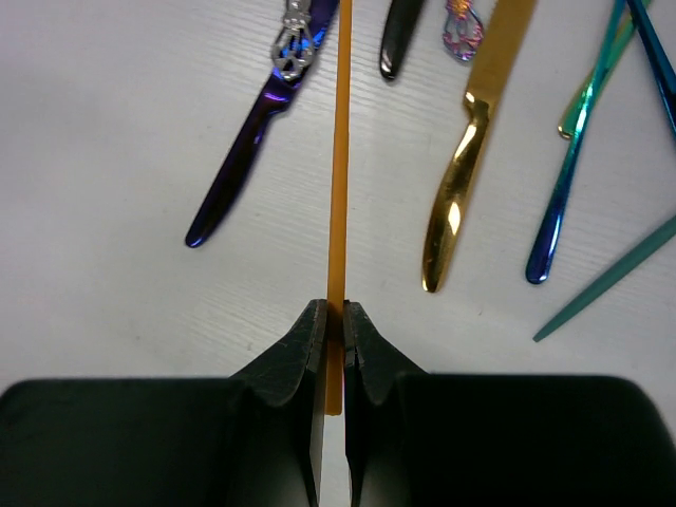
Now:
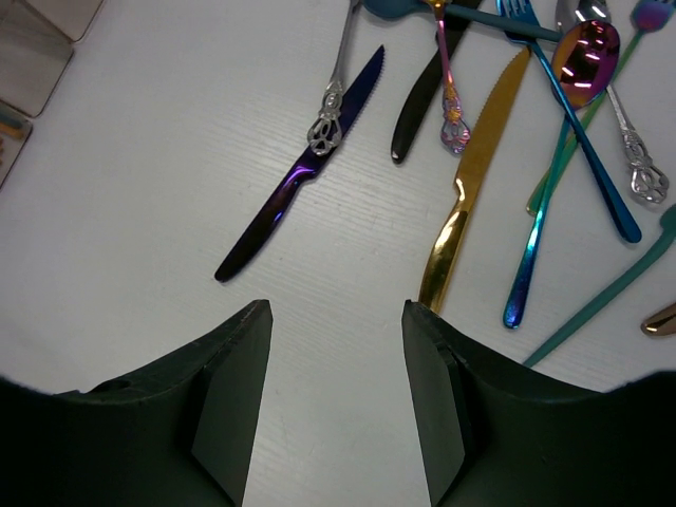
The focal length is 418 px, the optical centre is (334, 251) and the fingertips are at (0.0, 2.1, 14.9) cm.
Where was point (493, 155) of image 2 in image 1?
[515, 59]
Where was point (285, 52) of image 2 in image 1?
out of view
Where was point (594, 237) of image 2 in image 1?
[646, 162]
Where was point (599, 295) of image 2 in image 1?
[648, 238]
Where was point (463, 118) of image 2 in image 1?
[472, 9]
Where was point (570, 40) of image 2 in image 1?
out of view
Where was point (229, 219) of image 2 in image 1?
[192, 170]
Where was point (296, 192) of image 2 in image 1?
[266, 131]
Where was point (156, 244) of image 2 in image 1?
[115, 208]
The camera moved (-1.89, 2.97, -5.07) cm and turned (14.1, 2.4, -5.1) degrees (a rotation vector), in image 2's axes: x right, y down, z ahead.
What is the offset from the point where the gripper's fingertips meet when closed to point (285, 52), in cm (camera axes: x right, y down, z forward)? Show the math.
In image 1: out of view, so can't triangulate
Depth ≈ 32.8 cm
Right of the camera ≈ -3.9 cm
Down from the camera ≈ -15.8 cm
Offset = (right, down, depth) - fingertips = (-3.9, -15.8, 32.8) - (0.0, 2.1, 14.9) = (-3.9, -17.9, 17.9) cm
Between the fingers? no
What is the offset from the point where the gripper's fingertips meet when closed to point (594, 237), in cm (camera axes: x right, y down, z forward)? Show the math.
In image 1: (646, 162)
Lens distortion: small
Corrected for the turn = (646, 162) rotated by (-14.1, -2.4, 5.1) degrees = (618, 293)
Disparity in y = 293 - 237 = 56 px
Pixels from centre = 293 - 251 = 42 px
Depth = (focal length · move down - pixels from centre · move ahead) / disparity = (418 · 2.97 - 42 · (-5.07)) / 56 = (1241.46 - (-212.94)) / 56 = 1454.4 / 56 = 26.0 cm
Right of the camera ≈ 16.4 cm
Down from the camera ≈ -0.9 cm
Offset = (right, down, depth) - fingertips = (16.4, -0.9, 26.0) - (0.0, 2.1, 14.9) = (16.4, -3.0, 11.1) cm
Between the fingers? no
